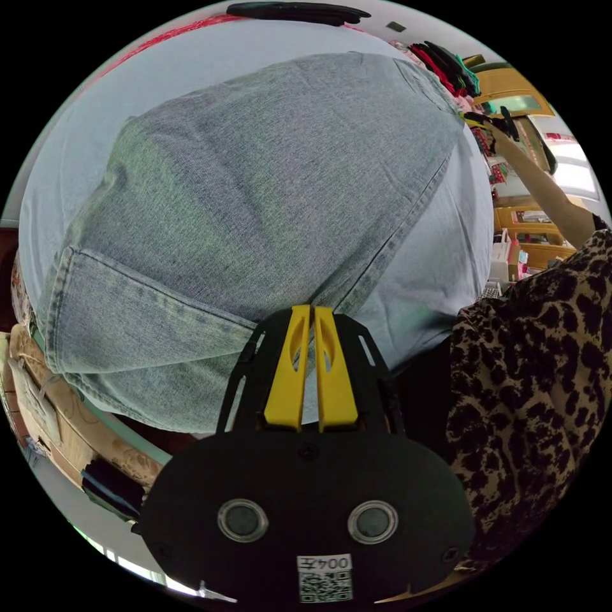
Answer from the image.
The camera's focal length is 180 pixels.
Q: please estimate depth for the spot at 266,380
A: 0.074 m
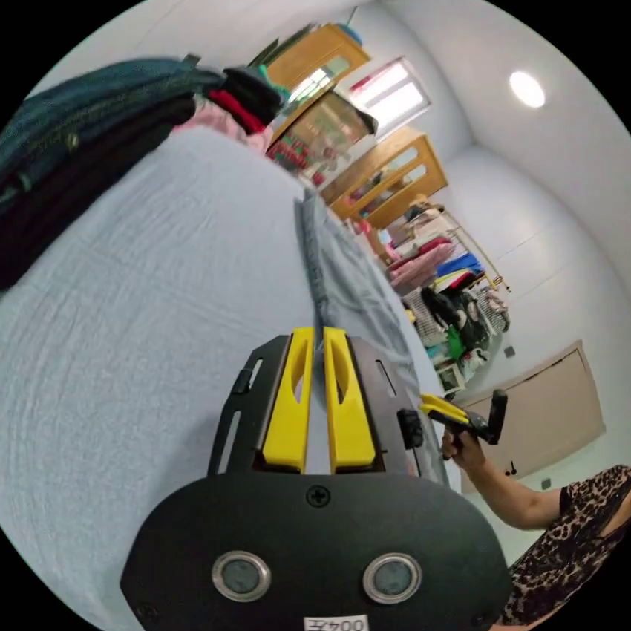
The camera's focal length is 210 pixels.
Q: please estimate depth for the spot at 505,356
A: 1.570 m
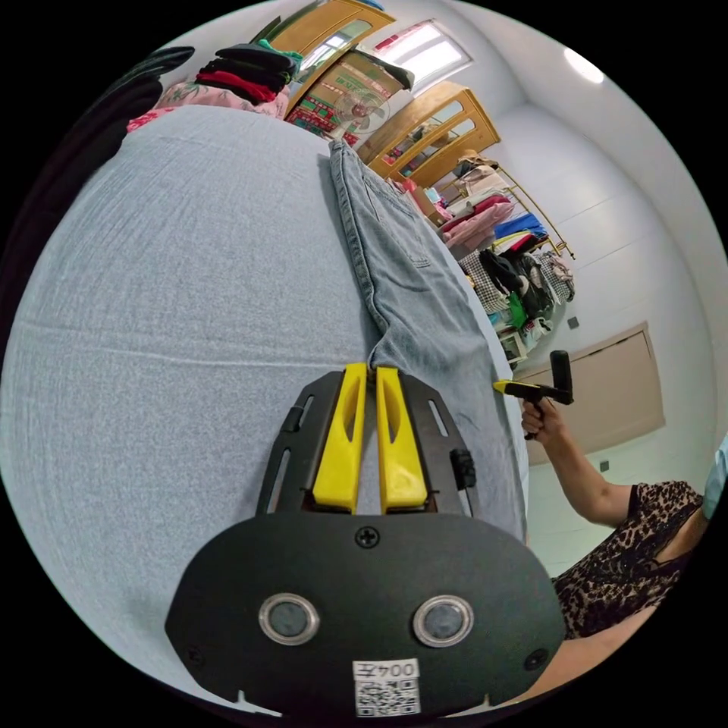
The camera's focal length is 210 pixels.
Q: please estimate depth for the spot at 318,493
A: 0.062 m
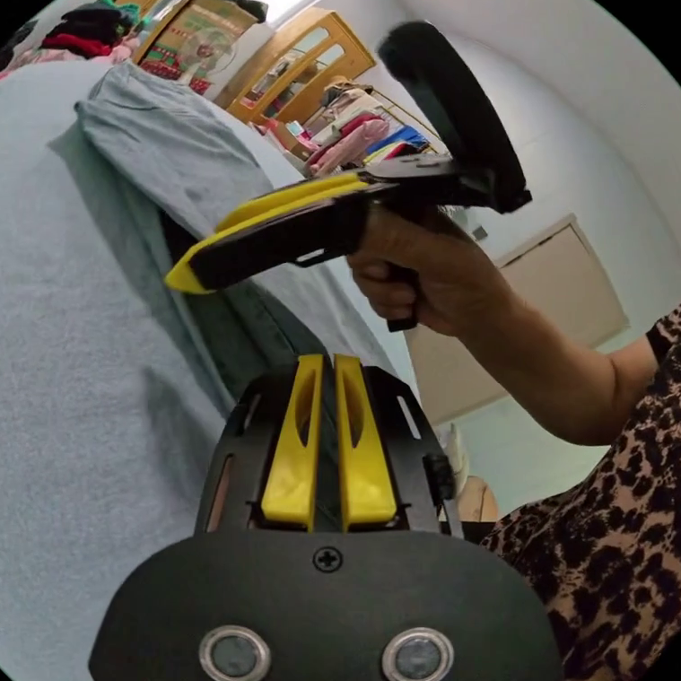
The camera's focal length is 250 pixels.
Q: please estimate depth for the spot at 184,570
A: 0.034 m
